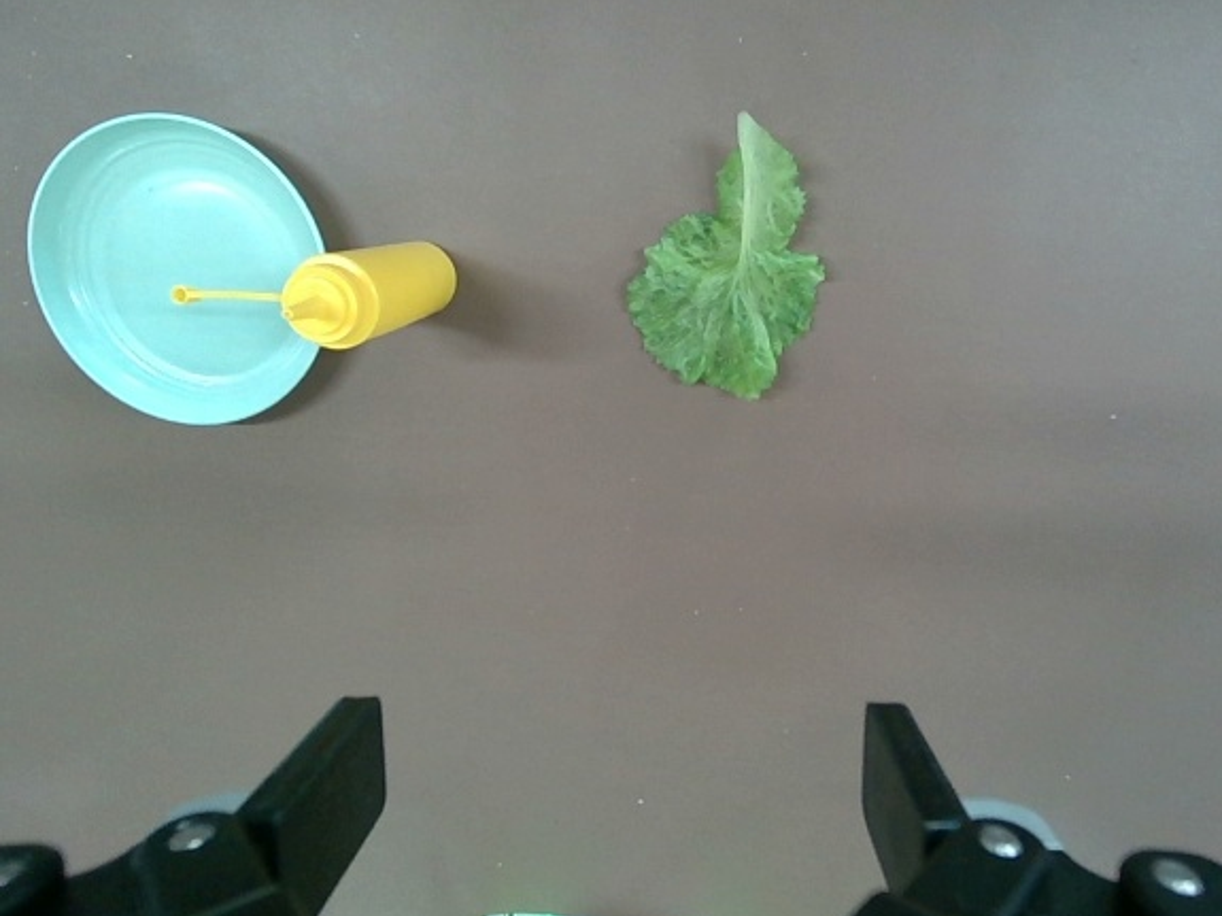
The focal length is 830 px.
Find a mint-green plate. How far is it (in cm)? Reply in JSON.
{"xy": [154, 202], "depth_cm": 53.3}
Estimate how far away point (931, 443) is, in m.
0.56
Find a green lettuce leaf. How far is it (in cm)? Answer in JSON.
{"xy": [719, 298], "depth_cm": 52.6}
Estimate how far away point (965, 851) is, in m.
0.10
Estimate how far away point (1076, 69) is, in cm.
49.3
